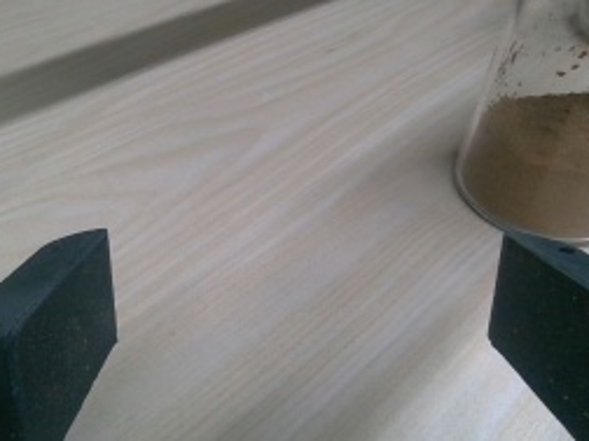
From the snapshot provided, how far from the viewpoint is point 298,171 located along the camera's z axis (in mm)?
176

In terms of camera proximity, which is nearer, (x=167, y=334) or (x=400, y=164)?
(x=167, y=334)

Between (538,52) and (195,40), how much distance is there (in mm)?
164

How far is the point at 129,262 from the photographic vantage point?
0.467 feet

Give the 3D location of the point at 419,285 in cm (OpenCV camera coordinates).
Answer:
(3.4, 1.8, 14.3)

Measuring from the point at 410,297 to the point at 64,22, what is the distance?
0.23 metres

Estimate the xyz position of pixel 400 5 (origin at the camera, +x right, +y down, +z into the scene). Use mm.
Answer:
(59, -121, 289)

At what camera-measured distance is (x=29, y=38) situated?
23.9 cm

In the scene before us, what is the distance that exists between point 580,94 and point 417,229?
0.06 metres

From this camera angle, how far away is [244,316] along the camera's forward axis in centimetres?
13.2

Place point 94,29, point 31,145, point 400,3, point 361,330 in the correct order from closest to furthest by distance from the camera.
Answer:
1. point 361,330
2. point 31,145
3. point 94,29
4. point 400,3

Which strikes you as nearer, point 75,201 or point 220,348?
point 220,348

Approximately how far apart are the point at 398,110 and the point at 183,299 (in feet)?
0.40

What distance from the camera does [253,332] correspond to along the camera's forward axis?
0.420 ft

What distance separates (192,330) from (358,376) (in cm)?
4.2

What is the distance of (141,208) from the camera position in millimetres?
158

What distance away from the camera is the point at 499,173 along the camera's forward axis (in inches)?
6.02

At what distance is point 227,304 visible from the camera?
0.439ft

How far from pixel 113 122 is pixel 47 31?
3.74 inches

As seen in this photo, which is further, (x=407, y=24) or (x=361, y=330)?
(x=407, y=24)

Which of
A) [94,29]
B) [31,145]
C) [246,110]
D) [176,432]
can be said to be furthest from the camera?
[94,29]

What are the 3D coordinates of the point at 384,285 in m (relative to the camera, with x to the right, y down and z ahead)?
(0.025, 0.018, 0.142)

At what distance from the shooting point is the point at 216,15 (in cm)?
26.7
